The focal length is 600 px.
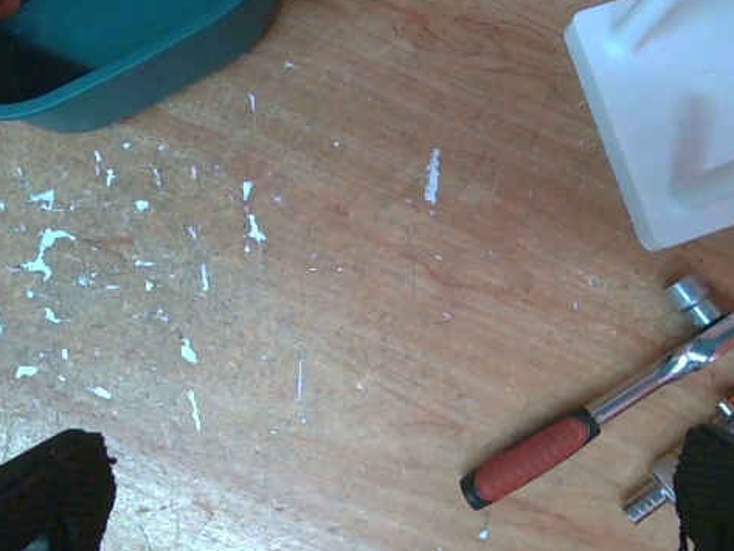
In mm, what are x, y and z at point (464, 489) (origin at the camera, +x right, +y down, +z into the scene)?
(44, 95, 270)

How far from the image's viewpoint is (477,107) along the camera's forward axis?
11.54 inches

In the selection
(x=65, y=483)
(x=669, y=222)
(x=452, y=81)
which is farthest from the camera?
(x=452, y=81)

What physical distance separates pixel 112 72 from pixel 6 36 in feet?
0.367

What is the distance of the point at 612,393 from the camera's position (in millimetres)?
273

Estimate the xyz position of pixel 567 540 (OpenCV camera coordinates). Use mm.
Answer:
(93, 123, 281)

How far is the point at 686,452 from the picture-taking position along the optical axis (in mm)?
92

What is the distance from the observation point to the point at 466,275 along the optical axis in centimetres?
28.9

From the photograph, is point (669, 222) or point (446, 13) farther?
point (446, 13)

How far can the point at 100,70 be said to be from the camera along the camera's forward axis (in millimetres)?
230

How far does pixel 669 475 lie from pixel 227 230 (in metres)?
0.232

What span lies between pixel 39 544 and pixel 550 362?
23.9cm

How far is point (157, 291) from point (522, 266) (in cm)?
17.5

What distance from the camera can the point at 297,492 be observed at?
0.286m

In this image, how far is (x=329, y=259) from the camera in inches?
11.46

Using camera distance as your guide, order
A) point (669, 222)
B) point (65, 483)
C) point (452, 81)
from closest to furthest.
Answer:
point (65, 483) → point (669, 222) → point (452, 81)

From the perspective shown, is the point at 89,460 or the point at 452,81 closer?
the point at 89,460

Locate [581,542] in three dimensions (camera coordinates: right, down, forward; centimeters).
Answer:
(10.0, 12.4, 28.1)

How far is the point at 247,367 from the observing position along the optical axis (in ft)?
0.949

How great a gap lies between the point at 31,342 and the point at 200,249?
0.300 ft

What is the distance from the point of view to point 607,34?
0.911ft

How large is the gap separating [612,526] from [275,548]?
0.157 meters
